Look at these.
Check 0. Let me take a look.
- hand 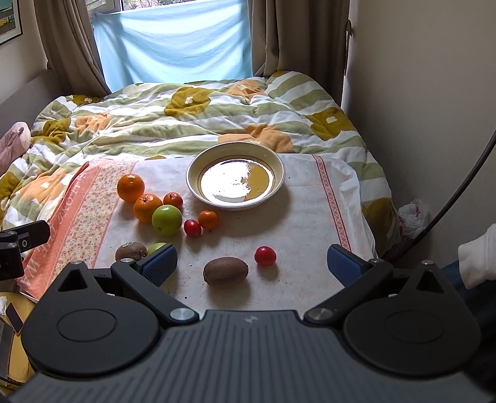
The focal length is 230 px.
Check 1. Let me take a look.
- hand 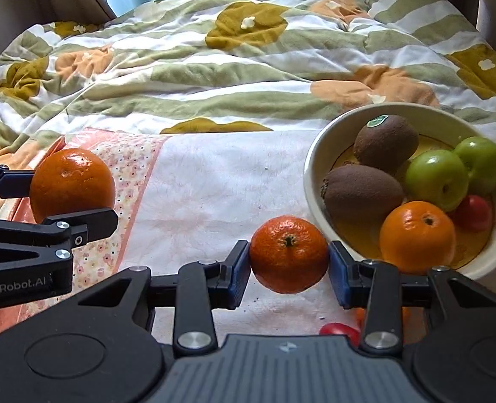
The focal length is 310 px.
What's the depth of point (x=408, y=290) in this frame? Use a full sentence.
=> From the lens, point (x=408, y=290) is about 8.5 centimetres away.
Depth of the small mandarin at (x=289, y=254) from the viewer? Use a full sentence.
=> The distance from the camera to the small mandarin at (x=289, y=254) is 12.7 centimetres.
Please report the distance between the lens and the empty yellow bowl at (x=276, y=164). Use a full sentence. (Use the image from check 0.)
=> The depth at the empty yellow bowl at (x=276, y=164) is 49.3 centimetres.
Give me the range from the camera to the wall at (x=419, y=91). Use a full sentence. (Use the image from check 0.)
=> The wall at (x=419, y=91) lies at roughly 65.8 centimetres from the camera.
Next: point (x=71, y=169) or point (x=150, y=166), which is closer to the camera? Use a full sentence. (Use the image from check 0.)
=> Of point (x=150, y=166) and point (x=71, y=169), the one nearer the lens is point (x=150, y=166).
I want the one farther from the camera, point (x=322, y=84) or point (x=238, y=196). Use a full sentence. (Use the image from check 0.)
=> Out of point (x=322, y=84) and point (x=238, y=196), the one further from the camera is point (x=322, y=84).
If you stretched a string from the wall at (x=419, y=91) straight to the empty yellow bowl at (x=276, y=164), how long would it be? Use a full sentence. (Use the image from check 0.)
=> The estimated distance from the empty yellow bowl at (x=276, y=164) to the wall at (x=419, y=91) is 72.2 centimetres.
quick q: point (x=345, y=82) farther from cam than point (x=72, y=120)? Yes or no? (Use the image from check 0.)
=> Yes
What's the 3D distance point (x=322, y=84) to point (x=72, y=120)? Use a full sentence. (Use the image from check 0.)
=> The distance from point (x=322, y=84) to point (x=72, y=120) is 158.6 centimetres.
